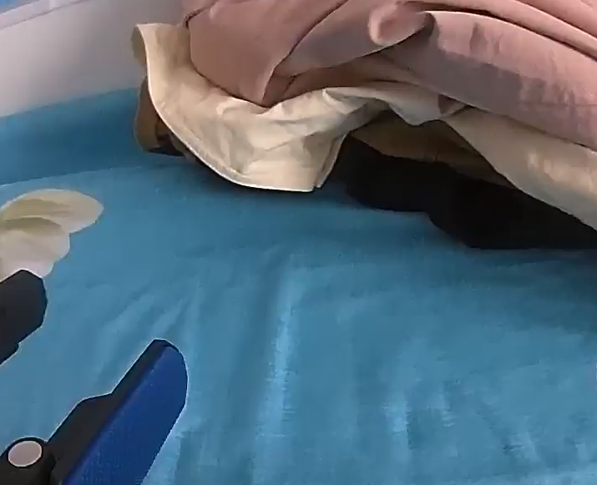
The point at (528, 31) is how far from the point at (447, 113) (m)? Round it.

Somewhere around 0.06 meters.

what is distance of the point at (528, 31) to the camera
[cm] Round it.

Somewhere near 19 centimeters.

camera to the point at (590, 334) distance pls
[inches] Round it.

Roughly 9 inches from the viewpoint.

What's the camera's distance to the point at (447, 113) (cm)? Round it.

Around 24 centimeters.

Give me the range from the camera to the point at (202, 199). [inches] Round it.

Roughly 14 inches from the viewpoint.

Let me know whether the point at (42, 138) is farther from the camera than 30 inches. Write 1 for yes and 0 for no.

0

